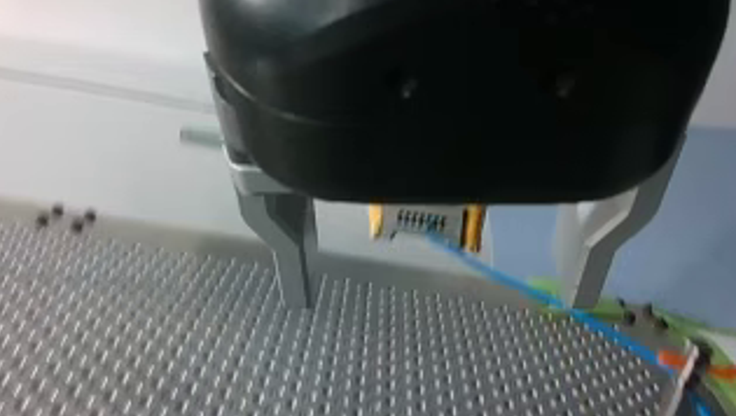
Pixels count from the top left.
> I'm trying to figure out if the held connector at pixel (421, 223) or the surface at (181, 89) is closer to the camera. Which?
the held connector at pixel (421, 223)
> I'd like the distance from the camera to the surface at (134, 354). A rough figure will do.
About 45 cm.
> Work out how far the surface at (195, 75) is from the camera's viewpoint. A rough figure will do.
I'd say 114 cm.
